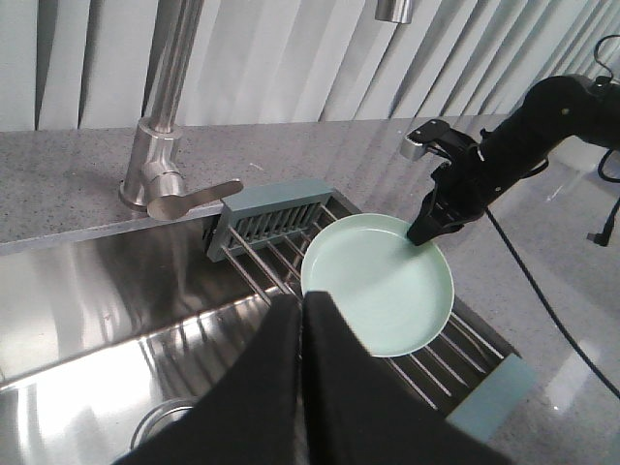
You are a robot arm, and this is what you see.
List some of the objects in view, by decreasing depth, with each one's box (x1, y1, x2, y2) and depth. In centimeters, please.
stainless steel sink: [0, 192, 514, 465], 58.4 cm
dish drying rack: [204, 179, 534, 442], 57.6 cm
metal faucet: [119, 0, 413, 220], 47.2 cm

